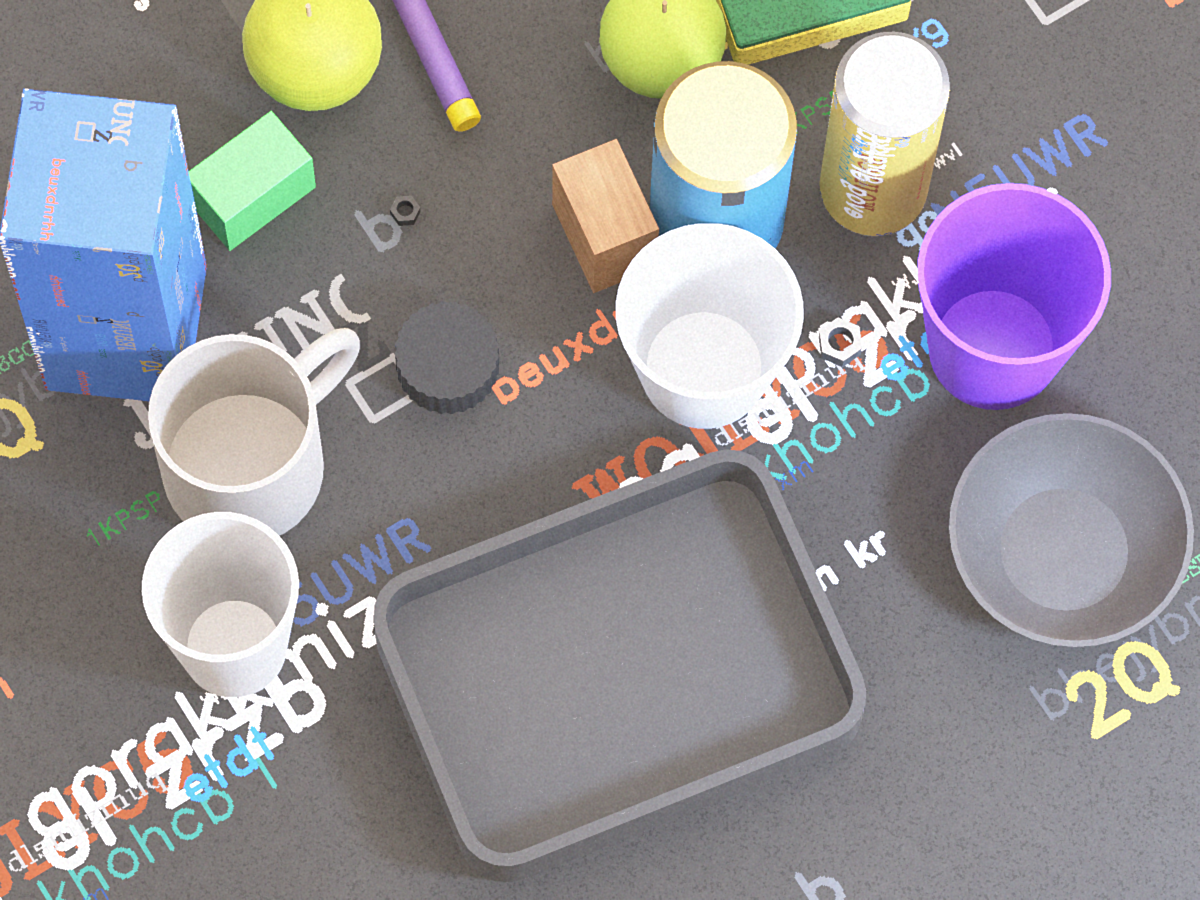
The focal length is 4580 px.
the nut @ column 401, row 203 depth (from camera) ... 224 cm.
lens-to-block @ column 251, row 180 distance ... 220 cm.
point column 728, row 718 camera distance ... 215 cm.
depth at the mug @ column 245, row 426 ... 220 cm.
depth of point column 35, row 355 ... 216 cm.
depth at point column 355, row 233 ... 223 cm.
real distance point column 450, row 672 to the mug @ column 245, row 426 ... 16 cm.
